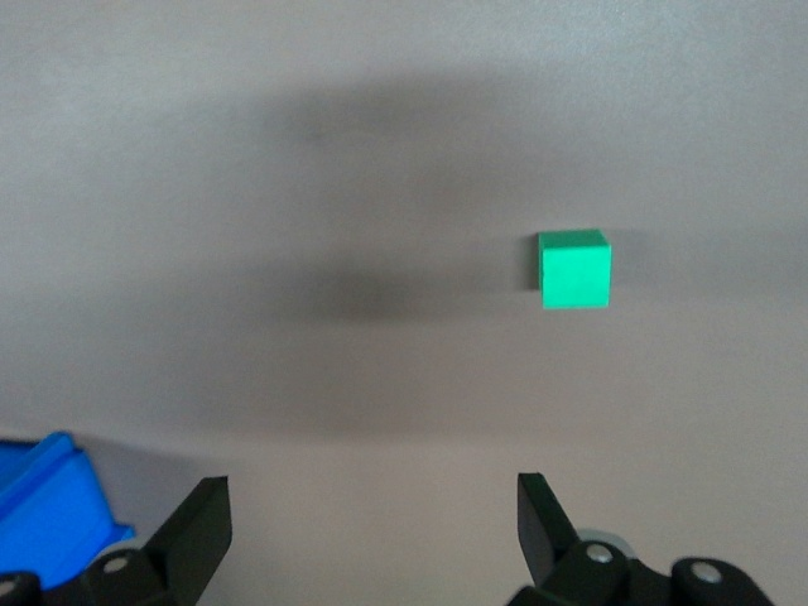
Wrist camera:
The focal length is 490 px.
Query: Suppose the blue bin at (57, 523) and a cup placed at the exact middle of the image trade positions. Which way does the blue bin at (57, 523) travel, right or left?
[A] right
[B] left
Result: A
Query: Which vertical line of a 3x3 composition grid lies farther from the blue bin at (57, 523): left or right?
[A] right
[B] left
Result: A
